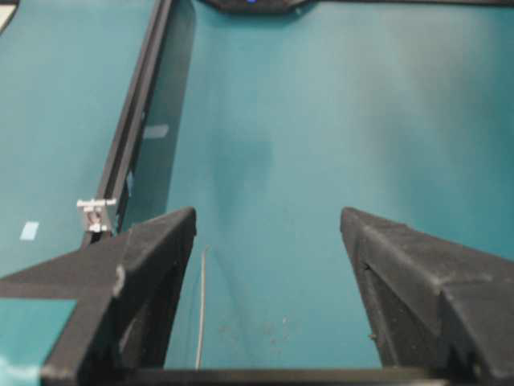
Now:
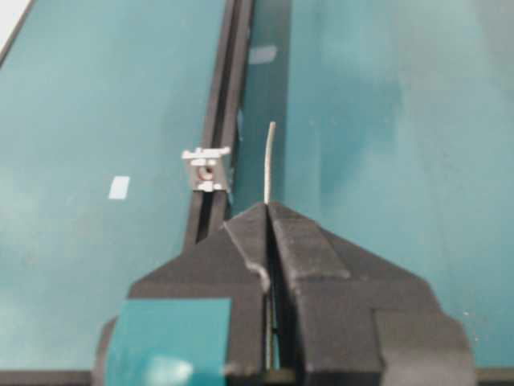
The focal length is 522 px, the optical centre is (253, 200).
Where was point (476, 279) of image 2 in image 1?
[294, 300]
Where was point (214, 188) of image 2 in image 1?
[101, 229]
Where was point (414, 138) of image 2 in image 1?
[264, 199]
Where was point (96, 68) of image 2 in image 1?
[19, 136]
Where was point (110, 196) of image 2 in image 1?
[21, 237]
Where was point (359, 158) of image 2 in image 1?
[221, 213]
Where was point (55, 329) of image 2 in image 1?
out of view
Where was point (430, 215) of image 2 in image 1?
[268, 254]
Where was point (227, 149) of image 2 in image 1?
[115, 200]
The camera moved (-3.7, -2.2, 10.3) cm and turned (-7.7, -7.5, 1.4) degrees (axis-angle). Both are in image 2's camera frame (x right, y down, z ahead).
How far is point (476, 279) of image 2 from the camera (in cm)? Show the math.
In image 1: (294, 300)
Lens distortion: small
Corrected for the turn = (294, 300) rotated by (7.7, 7.5, -1.4) degrees = (364, 228)
Shift in x = 364 - 476 = -112 px
Pixels from centre = 364 - 253 = 111 px
Depth = (focal length * move right - pixels from centre * move ahead) / shift = (522 * (-3.7) - 111 * 10.3) / (-112) = (-1931.4 - 1143.3) / (-112) = -3074.7 / (-112) = 27.5 cm
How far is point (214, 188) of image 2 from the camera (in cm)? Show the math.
In image 1: (101, 229)
Lens distortion: small
Corrected for the turn = (101, 229) rotated by (7.7, 7.5, -1.4) degrees = (173, 162)
Shift in x = 173 - 214 = -41 px
Pixels from centre = 173 - 253 = -80 px
Depth = (focal length * move right - pixels from centre * move ahead) / shift = (522 * (-3.7) - (-80) * 10.3) / (-41) = (-1931.4 - (-824)) / (-41) = -1107.4 / (-41) = 27.0 cm
